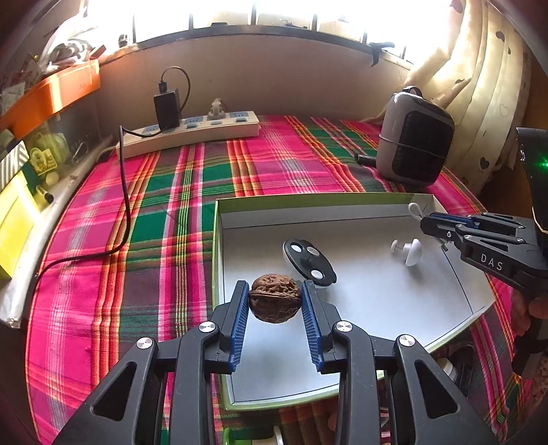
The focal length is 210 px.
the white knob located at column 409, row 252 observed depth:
0.16 meters.
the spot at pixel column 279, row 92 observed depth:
0.41 meters.
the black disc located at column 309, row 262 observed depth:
0.14 meters.
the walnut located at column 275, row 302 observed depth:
0.10 meters.
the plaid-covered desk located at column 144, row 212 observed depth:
0.20 meters.
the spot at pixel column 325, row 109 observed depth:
0.45 meters.
